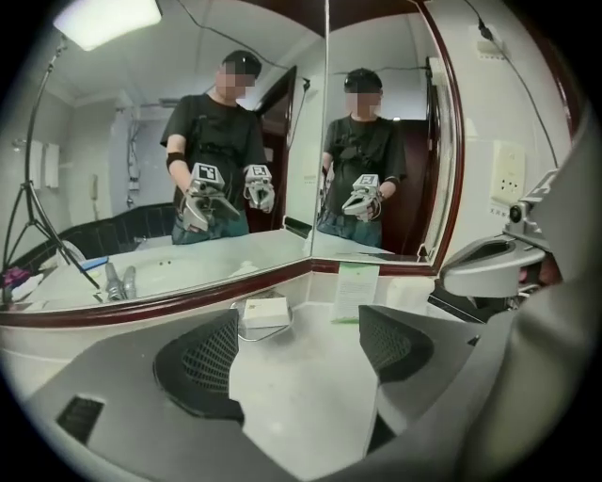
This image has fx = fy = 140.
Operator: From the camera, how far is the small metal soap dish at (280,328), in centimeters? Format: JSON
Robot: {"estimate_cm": 20.3}
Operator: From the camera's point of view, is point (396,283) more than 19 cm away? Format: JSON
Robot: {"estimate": true}
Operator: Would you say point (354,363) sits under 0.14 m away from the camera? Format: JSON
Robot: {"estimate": false}
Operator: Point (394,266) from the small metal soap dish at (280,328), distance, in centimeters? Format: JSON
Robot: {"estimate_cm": 29.7}
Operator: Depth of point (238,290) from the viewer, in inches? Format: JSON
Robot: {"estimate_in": 9.2}
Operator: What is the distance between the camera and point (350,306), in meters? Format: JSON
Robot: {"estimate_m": 0.296}
